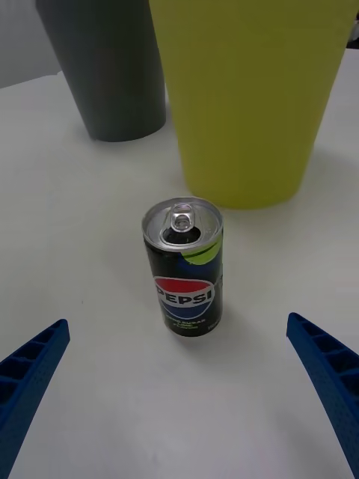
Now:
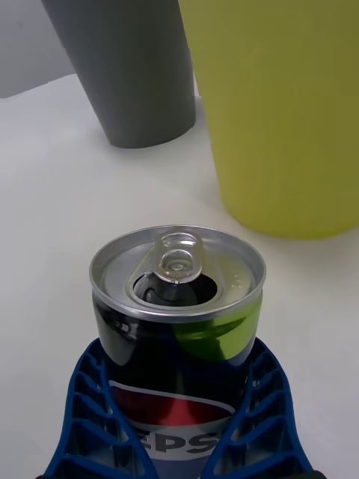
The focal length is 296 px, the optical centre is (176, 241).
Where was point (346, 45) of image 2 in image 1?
[256, 73]
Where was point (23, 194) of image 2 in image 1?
[16, 175]
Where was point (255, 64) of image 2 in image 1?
[204, 80]
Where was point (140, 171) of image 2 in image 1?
[119, 159]
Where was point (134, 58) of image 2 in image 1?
[117, 67]
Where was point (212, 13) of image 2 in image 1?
[176, 46]
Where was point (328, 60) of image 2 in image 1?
[247, 81]
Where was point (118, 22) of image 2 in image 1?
[105, 38]
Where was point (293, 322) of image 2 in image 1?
[231, 260]
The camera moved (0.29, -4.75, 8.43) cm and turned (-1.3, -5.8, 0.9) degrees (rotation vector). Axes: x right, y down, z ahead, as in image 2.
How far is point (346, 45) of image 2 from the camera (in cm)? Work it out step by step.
Same point in image 1: (256, 73)
Lens distortion: too large to triangulate
Depth by eye ≈ 14.4 cm
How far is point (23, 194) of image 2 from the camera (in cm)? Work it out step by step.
Same point in image 1: (16, 175)
Lens distortion: small
Without the rotation = (16, 175) rotated by (1.3, 5.8, -0.9) degrees = (51, 173)
Shift in x = 51 - 23 = 28 px
Pixels from centre = 51 - 176 = -125 px
Depth = (focal length * move right - pixels from centre * move ahead) / shift = (296 * 0.29 - (-125) * 8.43) / 28 = (85.84 - (-1053.75)) / 28 = 1139.59 / 28 = 40.7 cm
